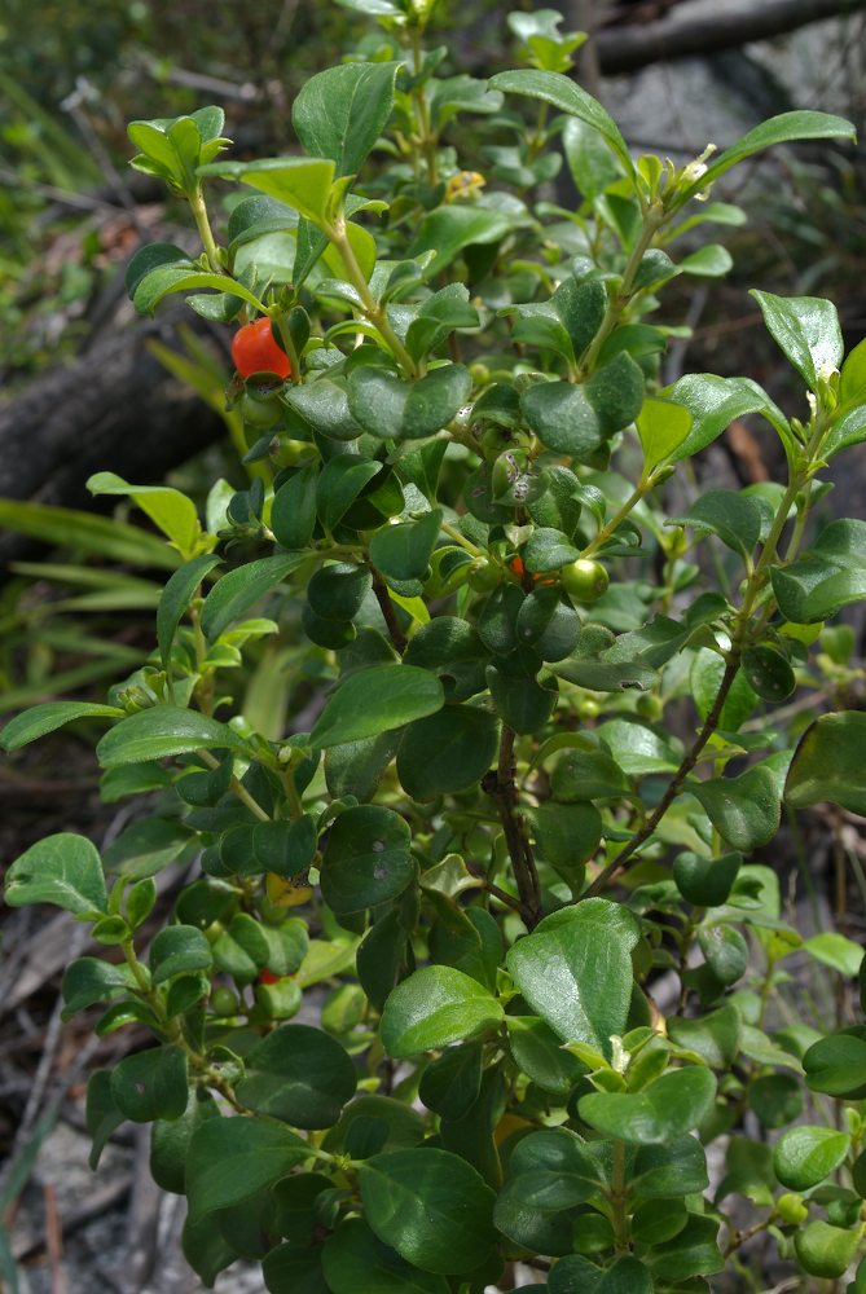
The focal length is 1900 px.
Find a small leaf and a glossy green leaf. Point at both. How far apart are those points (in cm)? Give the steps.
Small leaf: pixel (163, 736), depth: about 28.2 cm
Glossy green leaf: pixel (772, 137), depth: about 27.3 cm
Offset in the image plane: about 12.4 cm
Depth offset = 28.2 - 27.3 = 0.9 cm
Distance = sqrt(offset in the image plane^2 + depth offset^2) = sqrt(12.4^2 + 0.9^2) = 12.4 cm
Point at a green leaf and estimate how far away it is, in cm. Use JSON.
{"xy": [579, 969], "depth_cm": 27.9}
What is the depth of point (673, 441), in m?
0.29
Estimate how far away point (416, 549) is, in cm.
27.4
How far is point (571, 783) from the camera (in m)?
0.33
